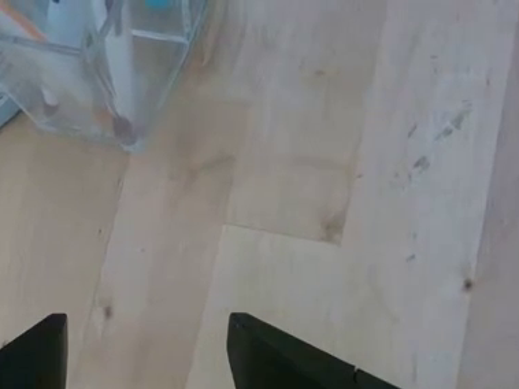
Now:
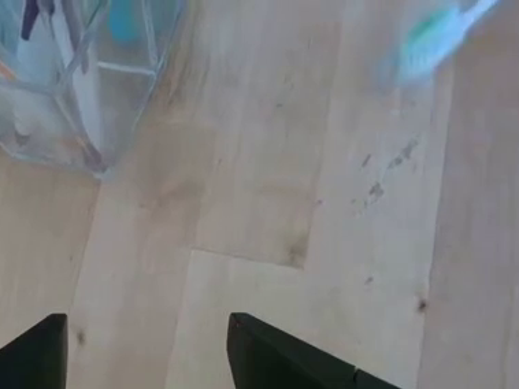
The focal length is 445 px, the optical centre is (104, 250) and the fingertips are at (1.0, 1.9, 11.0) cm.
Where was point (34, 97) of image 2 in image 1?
[65, 63]
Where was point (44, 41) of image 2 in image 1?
[76, 4]
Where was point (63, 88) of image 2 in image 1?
[95, 52]
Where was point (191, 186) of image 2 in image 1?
[223, 159]
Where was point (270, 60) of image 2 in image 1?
[311, 25]
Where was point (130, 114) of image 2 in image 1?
[162, 83]
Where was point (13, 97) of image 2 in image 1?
[42, 64]
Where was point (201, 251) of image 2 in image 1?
[233, 226]
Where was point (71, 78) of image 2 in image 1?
[104, 42]
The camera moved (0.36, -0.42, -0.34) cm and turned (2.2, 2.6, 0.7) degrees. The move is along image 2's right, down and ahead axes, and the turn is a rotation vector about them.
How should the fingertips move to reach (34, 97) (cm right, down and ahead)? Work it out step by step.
Match in image 1: (65, 63)
Lens distortion: small, but the shift is too small to rely on once the turn is undone
Depth: about 14.8 cm
Right of the camera = (x - centre x) * depth / focal length = (34 - 104) * 14.8 / 445 = -2.3 cm
Down from the camera = (y - centre y) * depth / focal length = (97 - 250) * 14.8 / 445 = -5.1 cm
From the fingertips = (right, down, depth) - fingertips = (-2.3, -5.1, 14.8) - (1.0, 1.9, 11.0) = (-3.3, -7.0, 3.8) cm
Between the fingers? no
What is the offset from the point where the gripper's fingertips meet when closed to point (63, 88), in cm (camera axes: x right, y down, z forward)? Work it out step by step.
Match in image 1: (95, 52)
Lens distortion: small
With the camera's turn undone = (95, 52) rotated by (-2.2, -2.6, -0.7) degrees = (73, 72)
Shift in y = 72 - 88 = -16 px
Pixels from centre = 72 - 250 = -178 px
Depth = (focal length * move down - pixels from centre * move ahead) / shift = (445 * (-0.42) - (-178) * (-0.34)) / (-16) = (-186.9 - 60.52) / (-16) = -247.42 / (-16) = 15.5 cm
Right of the camera = (x - centre x) * depth / focal length = (63 - 104) * 15.5 / 445 = -1.4 cm
Down from the camera = (y - centre y) * depth / focal length = (88 - 250) * 15.5 / 445 = -5.6 cm
From the fingertips = (right, down, depth) - fingertips = (-1.4, -5.6, 15.5) - (1.0, 1.9, 11.0) = (-2.4, -7.5, 4.5) cm
Between the fingers? no
